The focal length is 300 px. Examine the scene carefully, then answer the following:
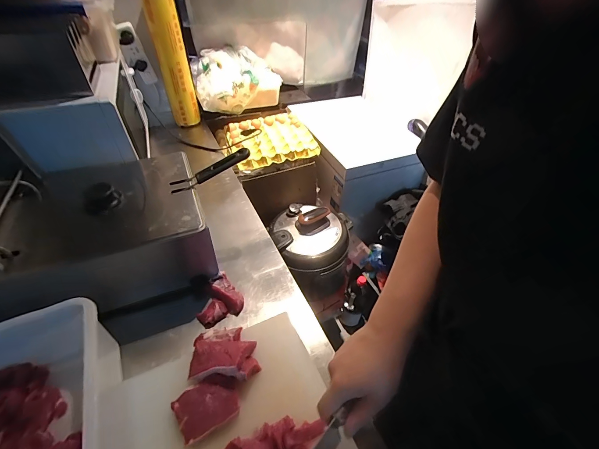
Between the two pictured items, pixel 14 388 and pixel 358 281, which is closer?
pixel 14 388

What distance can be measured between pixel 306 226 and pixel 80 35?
0.681 m

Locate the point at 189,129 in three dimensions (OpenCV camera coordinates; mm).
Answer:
(-400, -346, 1079)

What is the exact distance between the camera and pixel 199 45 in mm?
1149

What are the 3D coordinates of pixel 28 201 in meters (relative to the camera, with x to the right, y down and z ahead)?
(-0.493, -0.041, 0.542)

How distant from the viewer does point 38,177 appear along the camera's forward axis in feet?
1.947

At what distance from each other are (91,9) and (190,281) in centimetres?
62.5

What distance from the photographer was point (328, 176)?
1.066 meters

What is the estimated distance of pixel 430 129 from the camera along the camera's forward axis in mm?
410

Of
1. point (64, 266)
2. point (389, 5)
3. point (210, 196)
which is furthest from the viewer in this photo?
point (389, 5)

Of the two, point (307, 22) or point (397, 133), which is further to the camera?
point (397, 133)

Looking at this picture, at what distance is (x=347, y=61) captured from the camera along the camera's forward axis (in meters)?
1.325

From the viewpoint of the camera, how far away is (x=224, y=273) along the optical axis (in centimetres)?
62.3

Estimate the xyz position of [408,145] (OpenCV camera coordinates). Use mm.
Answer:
(525, -378, 1429)

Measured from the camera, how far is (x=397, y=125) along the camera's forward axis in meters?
1.412

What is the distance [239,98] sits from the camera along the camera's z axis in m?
1.078

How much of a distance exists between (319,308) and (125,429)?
0.827m

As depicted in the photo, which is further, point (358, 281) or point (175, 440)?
point (358, 281)

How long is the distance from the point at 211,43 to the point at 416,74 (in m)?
0.849

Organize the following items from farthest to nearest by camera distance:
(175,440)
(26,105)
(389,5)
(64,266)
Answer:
(389,5), (26,105), (64,266), (175,440)

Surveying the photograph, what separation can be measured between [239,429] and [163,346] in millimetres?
201

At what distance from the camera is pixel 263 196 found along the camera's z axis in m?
0.963

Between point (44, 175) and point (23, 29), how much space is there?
0.999 ft
